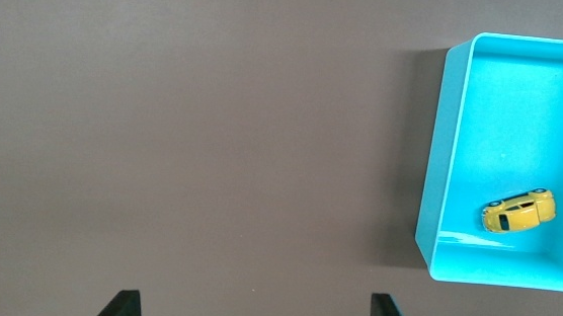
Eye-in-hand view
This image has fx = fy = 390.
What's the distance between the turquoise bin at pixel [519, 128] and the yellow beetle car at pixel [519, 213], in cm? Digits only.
12.6

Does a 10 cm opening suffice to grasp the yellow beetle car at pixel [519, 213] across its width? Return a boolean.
True

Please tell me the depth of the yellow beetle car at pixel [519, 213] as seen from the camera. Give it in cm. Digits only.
57.3

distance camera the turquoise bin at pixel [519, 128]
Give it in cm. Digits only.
57.7

